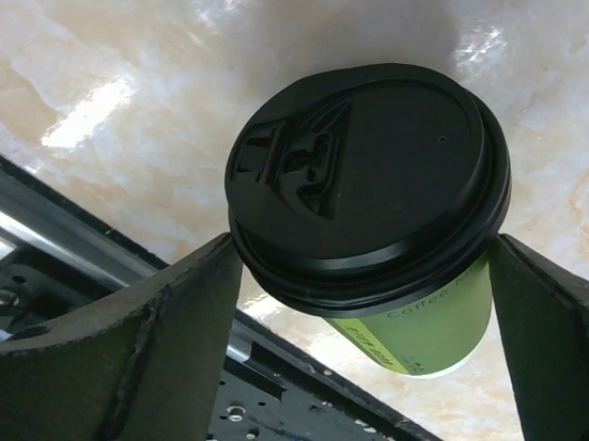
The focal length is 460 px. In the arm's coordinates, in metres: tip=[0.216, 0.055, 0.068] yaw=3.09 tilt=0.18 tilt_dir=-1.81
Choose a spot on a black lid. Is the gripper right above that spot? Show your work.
Black lid: at (368, 176)
Spot straight below the gripper: (364, 244)
Gap right in the image ≈ 0.001 m
Gap up in the image ≈ 0.029 m
Image right, in the arm's axes = (cos(yaw), sin(yaw)) = (cos(3.09), sin(3.09)) = (-0.999, 0.052)
Image up, in the arm's axes = (-sin(yaw), cos(yaw)) = (-0.052, -0.999)
Move = gap right · image right + gap up · image up = 0.001 · (-0.999, 0.052) + 0.029 · (-0.052, -0.999) = (-0.003, -0.029) m
Target = tip + move = (0.216, 0.055) + (-0.003, -0.029) = (0.213, 0.026) m
Length of the move = √((-0.003)² + (-0.029)²) = 0.029 m
Lined up (within 0.02 m)? 0.029 ≥ 0.02, so no
